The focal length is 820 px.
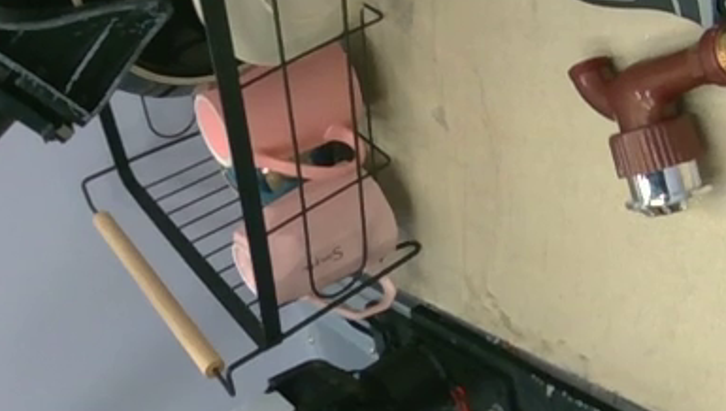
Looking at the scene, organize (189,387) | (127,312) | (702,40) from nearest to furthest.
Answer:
(702,40), (127,312), (189,387)

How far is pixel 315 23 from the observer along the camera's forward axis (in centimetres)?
49.8

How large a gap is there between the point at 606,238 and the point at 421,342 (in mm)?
274

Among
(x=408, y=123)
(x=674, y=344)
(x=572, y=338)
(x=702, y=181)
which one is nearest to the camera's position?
(x=702, y=181)

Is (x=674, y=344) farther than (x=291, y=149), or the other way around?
(x=291, y=149)

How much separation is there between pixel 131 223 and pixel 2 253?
0.445 feet

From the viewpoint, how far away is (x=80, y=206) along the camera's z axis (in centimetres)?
81.7

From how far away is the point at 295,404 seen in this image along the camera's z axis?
0.651 meters

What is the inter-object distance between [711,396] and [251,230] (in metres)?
0.287

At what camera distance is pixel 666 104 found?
39.4 cm

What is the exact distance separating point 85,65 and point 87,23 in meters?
0.023

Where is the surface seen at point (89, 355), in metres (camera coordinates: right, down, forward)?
(-0.299, 0.164, 0.860)

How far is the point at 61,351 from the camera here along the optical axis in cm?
84.2

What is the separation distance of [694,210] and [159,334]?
2.065 ft

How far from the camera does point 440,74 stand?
559mm

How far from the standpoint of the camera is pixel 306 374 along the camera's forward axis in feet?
2.235

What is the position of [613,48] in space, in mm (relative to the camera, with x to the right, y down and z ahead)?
(123, -78, 428)

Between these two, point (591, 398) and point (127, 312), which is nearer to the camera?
point (591, 398)

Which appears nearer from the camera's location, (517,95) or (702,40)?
(702,40)

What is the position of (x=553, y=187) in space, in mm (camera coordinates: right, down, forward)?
(112, -10, 512)

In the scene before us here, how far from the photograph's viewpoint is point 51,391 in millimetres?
846

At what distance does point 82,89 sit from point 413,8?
0.742 feet

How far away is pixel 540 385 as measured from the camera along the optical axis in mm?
612
